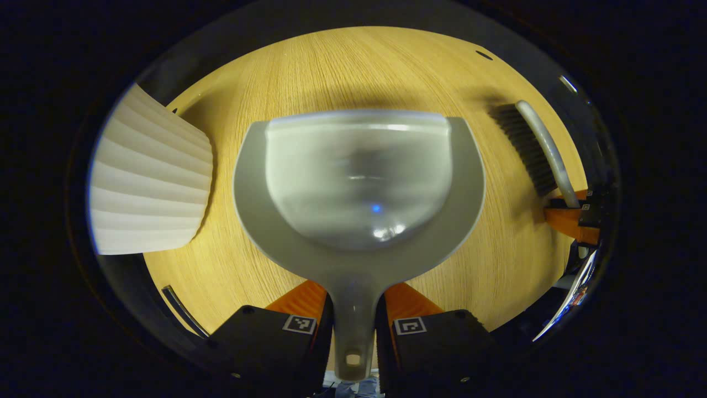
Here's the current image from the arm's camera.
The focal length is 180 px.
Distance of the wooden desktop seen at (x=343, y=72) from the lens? 15.6cm.
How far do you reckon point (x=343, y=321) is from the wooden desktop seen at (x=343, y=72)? 26.5cm.
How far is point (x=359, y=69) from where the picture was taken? 15.5cm.
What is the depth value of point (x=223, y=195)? 15.1cm.
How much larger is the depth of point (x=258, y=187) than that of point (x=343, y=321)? 5.5cm.
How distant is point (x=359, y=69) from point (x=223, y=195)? 22.6cm.
